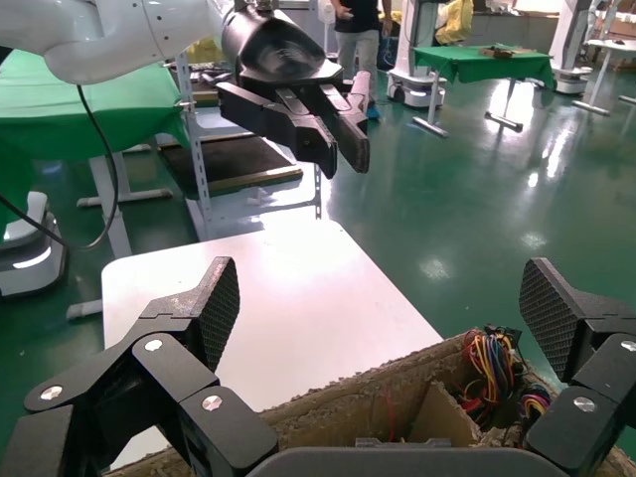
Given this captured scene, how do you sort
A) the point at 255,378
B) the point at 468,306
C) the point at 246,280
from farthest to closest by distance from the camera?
the point at 468,306
the point at 246,280
the point at 255,378

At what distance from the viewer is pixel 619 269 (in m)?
2.052

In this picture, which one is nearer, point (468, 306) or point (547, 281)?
point (547, 281)

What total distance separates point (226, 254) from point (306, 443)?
28.80 inches

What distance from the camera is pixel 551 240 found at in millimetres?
2274

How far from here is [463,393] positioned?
45.4 cm

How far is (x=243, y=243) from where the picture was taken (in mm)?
1132

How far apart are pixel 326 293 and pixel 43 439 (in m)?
0.883

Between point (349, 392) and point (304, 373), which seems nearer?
point (349, 392)

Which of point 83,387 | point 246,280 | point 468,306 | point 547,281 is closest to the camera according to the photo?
point 83,387

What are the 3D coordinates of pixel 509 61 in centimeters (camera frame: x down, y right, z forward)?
(-140.7, 151.6, 332.8)

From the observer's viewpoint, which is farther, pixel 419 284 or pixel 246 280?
pixel 419 284

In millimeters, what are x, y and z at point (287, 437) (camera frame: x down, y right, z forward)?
(179, -27, 388)

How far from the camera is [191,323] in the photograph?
11.3 centimetres

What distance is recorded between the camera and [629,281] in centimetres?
197.2

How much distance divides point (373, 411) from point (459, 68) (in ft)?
10.881

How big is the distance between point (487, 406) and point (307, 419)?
181mm

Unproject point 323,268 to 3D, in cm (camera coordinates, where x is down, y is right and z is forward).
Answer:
(7.2, 1.4, 103.0)

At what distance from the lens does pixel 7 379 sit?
1596 mm

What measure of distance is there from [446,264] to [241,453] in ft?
7.053

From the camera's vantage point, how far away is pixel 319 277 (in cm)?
100.0

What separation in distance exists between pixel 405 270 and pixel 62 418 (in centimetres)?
207.0

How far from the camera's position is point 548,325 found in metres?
0.122
